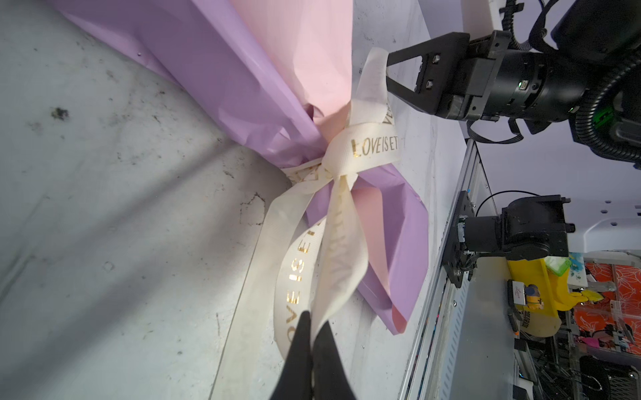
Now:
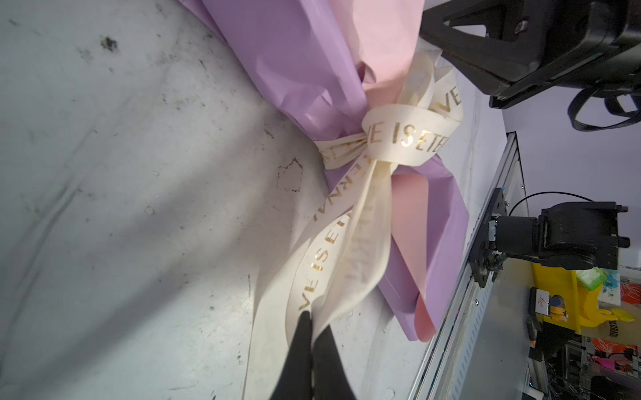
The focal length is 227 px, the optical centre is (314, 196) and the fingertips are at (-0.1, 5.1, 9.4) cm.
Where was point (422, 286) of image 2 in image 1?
[386, 285]
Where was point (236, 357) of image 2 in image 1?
[208, 399]
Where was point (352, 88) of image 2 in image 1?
[304, 125]
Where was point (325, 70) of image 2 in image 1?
[278, 114]
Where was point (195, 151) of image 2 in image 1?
[153, 200]
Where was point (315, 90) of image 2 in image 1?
[274, 129]
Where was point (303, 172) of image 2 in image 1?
[266, 205]
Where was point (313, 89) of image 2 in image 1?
[272, 128]
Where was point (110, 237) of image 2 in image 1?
[68, 298]
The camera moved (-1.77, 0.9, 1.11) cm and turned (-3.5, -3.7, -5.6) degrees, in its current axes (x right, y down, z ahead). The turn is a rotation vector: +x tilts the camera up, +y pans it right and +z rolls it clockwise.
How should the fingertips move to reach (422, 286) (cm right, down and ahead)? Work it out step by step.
Same point in image 1: (386, 285)
Lens distortion: small
Without the rotation = (386, 285) rotated by (3.5, 3.7, 5.6) degrees = (392, 278)
Shift in x = 392 - 422 = -30 px
Pixels from centre = 392 - 314 = 78 px
Depth = (focal length × move right - pixels from centre × move ahead) / shift = (227 × (-1.77) - 78 × 1.11) / (-30) = (-401.79 - 86.58) / (-30) = -488.37 / (-30) = 16.3 cm
Right of the camera ≈ 7.7 cm
Down from the camera ≈ 6.0 cm
Offset = (right, down, depth) - fingertips = (7.7, 6.0, 16.3) - (-0.1, 5.1, 9.4) = (7.8, 0.9, 6.9) cm
Between the fingers? no
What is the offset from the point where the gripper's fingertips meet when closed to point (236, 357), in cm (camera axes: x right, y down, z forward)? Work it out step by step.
Same point in image 1: (208, 399)
Lens distortion: small
Without the rotation = (208, 399) rotated by (3.5, 3.7, 5.6) degrees = (213, 361)
Shift in x = 213 - 236 = -23 px
Pixels from centre = 213 - 314 = -101 px
Depth = (focal length × move right - pixels from centre × move ahead) / shift = (227 × (-1.77) - (-101) × 1.11) / (-23) = (-401.79 - (-112.11)) / (-23) = -289.68 / (-23) = 12.6 cm
Right of the camera ≈ -4.4 cm
Down from the camera ≈ 8.4 cm
Offset = (right, down, depth) - fingertips = (-4.4, 8.4, 12.6) - (-0.1, 5.1, 9.4) = (-4.3, 3.3, 3.2) cm
Between the fingers? no
